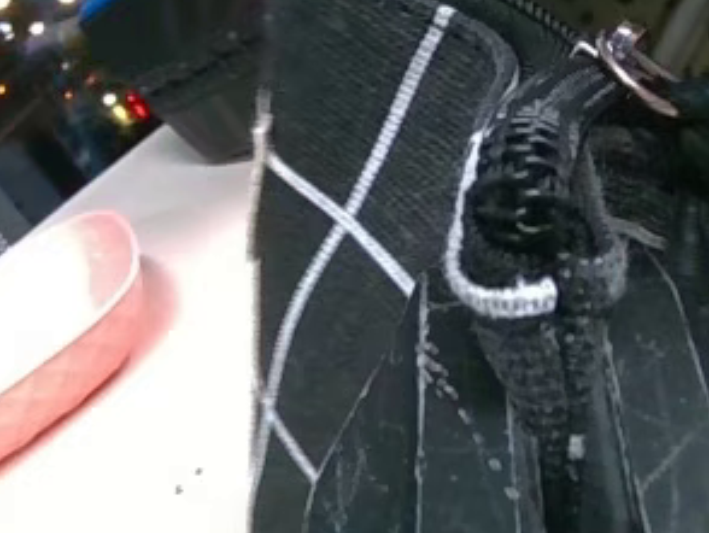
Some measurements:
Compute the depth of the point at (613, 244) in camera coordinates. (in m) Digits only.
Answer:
0.076
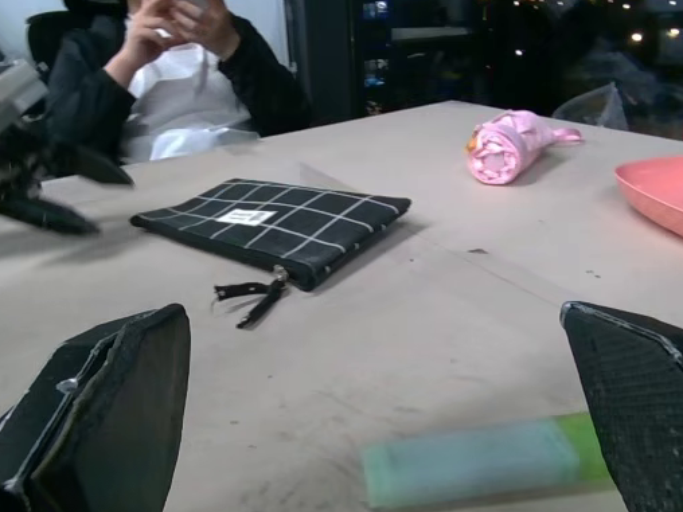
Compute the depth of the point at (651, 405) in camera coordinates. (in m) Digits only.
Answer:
0.076
